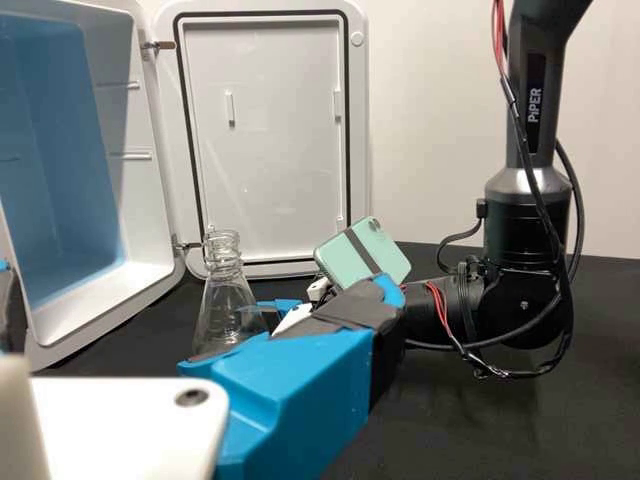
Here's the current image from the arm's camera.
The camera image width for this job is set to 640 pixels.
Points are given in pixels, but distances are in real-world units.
What is the Euclidean distance between the spot at (228,218) and the spot at (186,253)? 7.9 centimeters.
Which would the camera see as farther away: the door at (271,131) or the spot at (608,418)? The door at (271,131).
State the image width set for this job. The image width is set to 640 pixels.
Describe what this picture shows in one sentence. A robot arm with a blue gripper reaches toward a clear glass flask on a black surface, next to an open white container with a blue interior.
How far is the spot at (161,65) from where the picture was taken? 56.5 centimeters.
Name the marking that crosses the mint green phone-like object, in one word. Stripe
How far are the spot at (417,50) and the door at (271,131) from each other? 27.4 centimeters.
